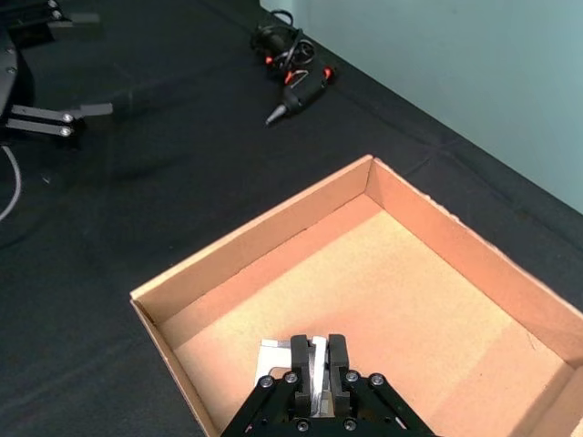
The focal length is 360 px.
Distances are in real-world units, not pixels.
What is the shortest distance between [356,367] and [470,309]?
93mm

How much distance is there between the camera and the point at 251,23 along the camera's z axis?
1.660 feet

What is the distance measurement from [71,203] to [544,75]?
0.626m

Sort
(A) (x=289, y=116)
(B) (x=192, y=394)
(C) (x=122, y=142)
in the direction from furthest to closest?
(A) (x=289, y=116)
(C) (x=122, y=142)
(B) (x=192, y=394)

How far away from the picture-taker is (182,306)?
24.1 cm

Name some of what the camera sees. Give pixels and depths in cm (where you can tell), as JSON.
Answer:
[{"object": "angle iron", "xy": [271, 352]}, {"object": "box floor", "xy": [383, 292], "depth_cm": 25.5}]

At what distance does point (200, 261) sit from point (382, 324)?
0.127 metres

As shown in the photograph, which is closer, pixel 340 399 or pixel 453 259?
pixel 340 399

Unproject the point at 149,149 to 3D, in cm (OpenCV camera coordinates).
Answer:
(-13.4, -6.6, 34.0)

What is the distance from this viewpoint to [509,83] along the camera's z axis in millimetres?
562

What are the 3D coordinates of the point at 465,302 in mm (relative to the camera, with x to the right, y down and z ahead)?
(123, 59, 252)

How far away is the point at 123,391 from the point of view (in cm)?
21.1

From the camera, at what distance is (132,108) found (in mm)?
378

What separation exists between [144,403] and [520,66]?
25.33 inches

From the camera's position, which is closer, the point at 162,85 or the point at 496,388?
the point at 496,388

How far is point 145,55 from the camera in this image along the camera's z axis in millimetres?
445

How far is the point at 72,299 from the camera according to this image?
24.5cm

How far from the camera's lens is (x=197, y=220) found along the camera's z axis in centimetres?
29.1
